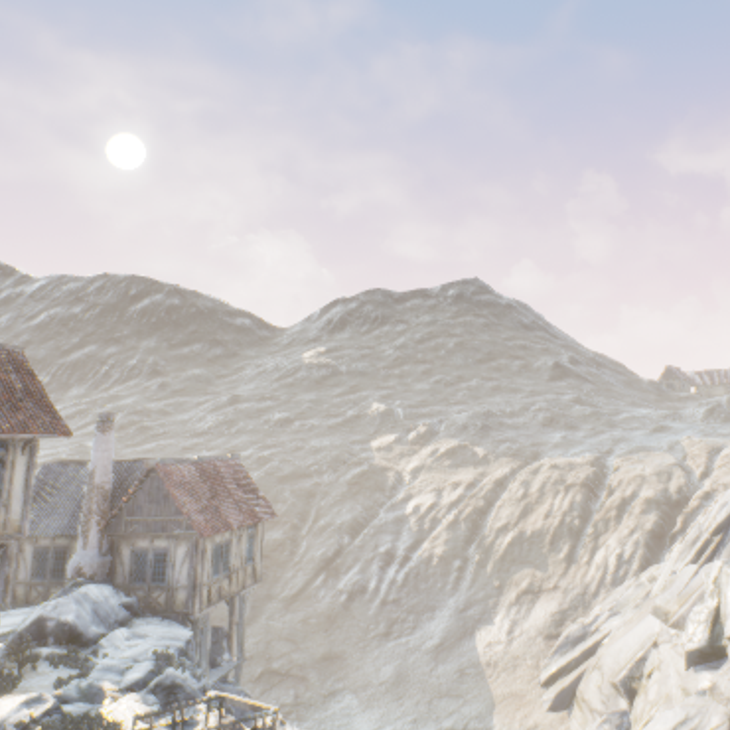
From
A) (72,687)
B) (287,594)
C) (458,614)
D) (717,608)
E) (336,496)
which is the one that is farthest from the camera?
(336,496)

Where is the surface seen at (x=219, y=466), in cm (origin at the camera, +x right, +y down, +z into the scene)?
(-691, 483, 3326)

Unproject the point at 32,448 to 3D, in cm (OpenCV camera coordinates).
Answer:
(-1015, 244, 2144)

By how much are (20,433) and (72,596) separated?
750 centimetres

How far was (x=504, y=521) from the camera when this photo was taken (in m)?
56.9

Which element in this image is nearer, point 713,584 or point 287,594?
point 713,584

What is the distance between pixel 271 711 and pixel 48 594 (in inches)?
829

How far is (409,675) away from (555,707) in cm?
1005

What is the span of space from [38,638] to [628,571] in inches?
1474

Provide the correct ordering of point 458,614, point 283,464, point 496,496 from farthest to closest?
point 283,464
point 496,496
point 458,614

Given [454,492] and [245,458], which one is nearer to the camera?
[454,492]

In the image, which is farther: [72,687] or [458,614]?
[458,614]

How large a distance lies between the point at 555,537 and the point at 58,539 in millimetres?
37222

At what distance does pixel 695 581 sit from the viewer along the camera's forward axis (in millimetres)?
34698

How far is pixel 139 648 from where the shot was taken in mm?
22398

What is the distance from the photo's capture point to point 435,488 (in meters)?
65.8

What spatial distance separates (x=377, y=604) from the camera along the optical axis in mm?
50355

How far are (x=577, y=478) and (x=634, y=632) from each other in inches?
1014

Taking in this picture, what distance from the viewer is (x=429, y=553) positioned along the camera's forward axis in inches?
2146

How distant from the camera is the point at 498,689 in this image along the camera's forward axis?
130 ft

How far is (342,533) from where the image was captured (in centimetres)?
6013

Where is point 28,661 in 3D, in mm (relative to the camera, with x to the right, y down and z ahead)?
(-10425, 9207, 22742)

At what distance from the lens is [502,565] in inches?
2039
